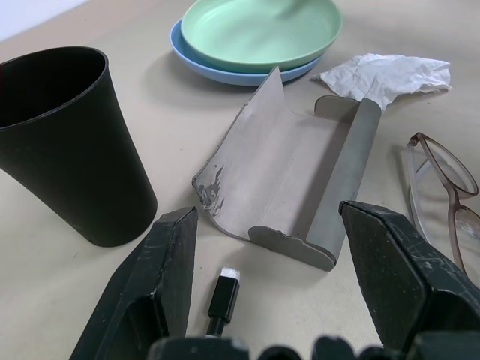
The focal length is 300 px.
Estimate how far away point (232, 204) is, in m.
0.235
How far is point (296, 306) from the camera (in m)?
0.179
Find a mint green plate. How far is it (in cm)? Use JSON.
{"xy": [241, 35], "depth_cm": 39.9}
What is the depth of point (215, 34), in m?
0.397
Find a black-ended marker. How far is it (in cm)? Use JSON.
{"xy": [220, 310], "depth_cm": 17.1}
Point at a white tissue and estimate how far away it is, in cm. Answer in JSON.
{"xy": [377, 78], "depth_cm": 31.8}
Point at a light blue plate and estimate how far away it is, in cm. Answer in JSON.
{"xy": [184, 52], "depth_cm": 34.2}
